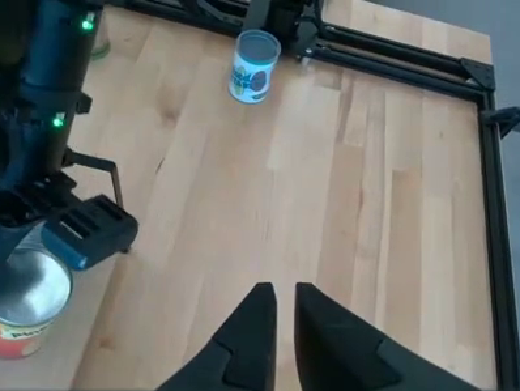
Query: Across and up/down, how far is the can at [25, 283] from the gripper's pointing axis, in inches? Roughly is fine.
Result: 7 inches left, then 4 inches down
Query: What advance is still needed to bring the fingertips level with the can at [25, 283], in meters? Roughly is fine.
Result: about 0.20 meters
